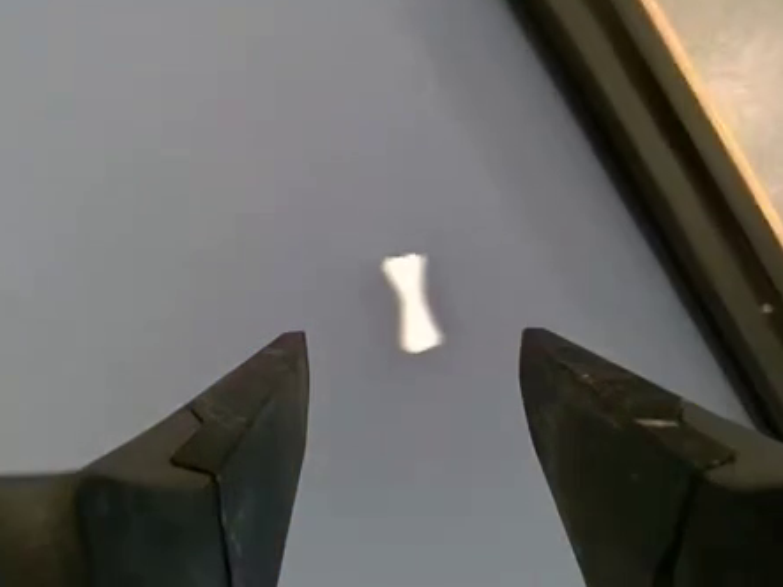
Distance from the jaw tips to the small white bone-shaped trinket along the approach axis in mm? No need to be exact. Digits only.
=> 45
